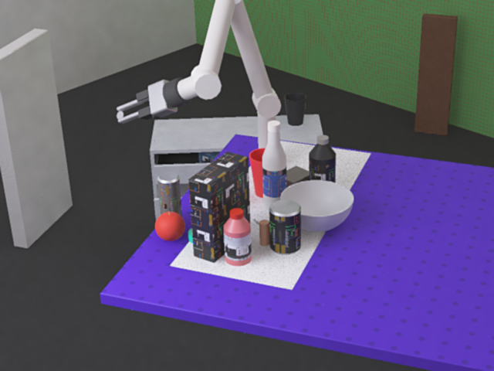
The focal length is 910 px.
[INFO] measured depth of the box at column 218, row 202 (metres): 2.05
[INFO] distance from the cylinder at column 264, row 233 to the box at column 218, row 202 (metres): 0.16
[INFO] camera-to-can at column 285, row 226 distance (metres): 2.08
